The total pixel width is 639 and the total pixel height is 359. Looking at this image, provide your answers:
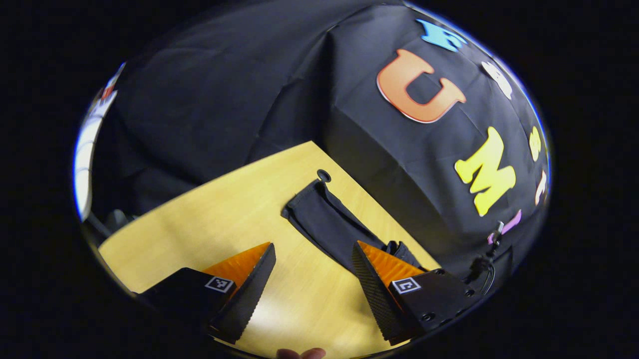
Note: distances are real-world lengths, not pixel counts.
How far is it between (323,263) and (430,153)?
513 millimetres

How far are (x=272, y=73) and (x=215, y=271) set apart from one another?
0.65 metres

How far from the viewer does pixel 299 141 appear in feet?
2.17

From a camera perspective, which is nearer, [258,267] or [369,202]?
[258,267]

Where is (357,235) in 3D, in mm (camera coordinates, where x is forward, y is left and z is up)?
(384, -101, -153)

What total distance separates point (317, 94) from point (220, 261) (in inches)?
25.14

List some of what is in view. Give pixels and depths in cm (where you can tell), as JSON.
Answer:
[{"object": "white desk", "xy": [85, 149]}, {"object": "cuffs", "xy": [314, 209], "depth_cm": 35.8}, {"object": "table", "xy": [219, 220], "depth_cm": 21.5}, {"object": "folded waist", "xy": [399, 248]}]

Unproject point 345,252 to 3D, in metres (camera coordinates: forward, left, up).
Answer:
(0.319, -0.059, -0.175)

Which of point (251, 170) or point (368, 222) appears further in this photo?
point (368, 222)

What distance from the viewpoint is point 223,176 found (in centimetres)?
27.3

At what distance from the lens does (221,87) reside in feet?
1.25

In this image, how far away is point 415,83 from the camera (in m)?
0.37

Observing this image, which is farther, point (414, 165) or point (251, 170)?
point (414, 165)

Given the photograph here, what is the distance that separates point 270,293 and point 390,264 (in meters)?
0.19

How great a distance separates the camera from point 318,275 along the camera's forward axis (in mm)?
248

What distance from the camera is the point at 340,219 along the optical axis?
38.8 cm

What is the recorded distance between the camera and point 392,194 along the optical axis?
57.5 cm

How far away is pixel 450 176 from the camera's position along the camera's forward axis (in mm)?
445
